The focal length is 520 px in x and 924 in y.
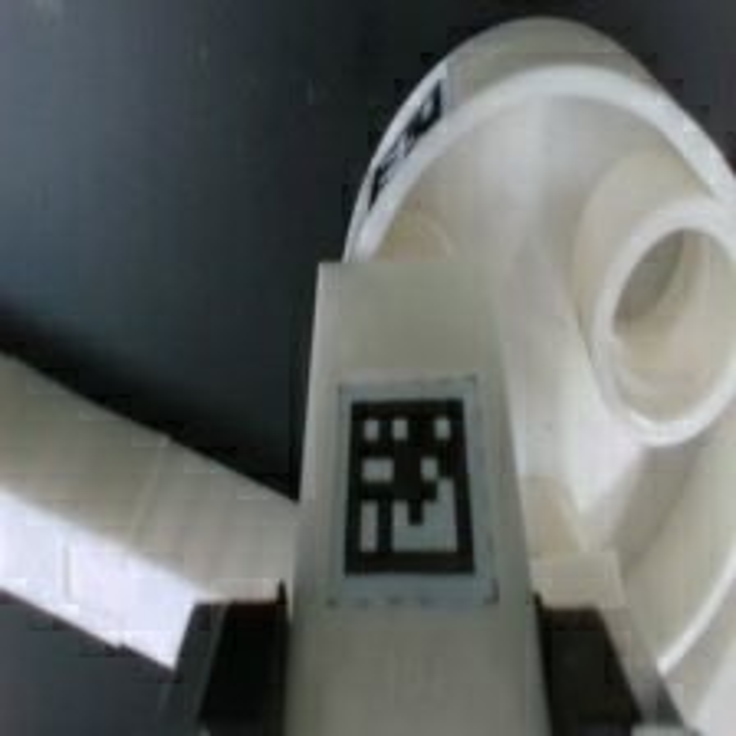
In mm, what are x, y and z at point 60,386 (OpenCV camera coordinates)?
(-101, 4, 169)

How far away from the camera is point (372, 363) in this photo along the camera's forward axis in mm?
88

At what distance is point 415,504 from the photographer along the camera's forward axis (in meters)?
0.08

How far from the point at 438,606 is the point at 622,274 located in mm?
67

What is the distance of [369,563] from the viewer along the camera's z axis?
0.239 ft

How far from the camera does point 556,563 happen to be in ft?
0.38

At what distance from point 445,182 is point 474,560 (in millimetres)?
69

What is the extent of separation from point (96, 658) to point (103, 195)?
0.11 m

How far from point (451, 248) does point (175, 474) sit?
3.73 inches

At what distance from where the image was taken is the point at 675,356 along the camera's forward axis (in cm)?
12.5

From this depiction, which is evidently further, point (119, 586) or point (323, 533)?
point (119, 586)

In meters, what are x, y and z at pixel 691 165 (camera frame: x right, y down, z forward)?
(0.067, -0.023, 0.109)

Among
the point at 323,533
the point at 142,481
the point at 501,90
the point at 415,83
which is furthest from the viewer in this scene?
the point at 142,481

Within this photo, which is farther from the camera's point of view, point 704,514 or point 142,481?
point 142,481

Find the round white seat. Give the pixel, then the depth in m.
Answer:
(560, 198), 0.128 m

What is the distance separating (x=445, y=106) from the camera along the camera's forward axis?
11.2 cm

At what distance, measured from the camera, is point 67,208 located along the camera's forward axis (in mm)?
152

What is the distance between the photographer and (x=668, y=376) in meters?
0.12
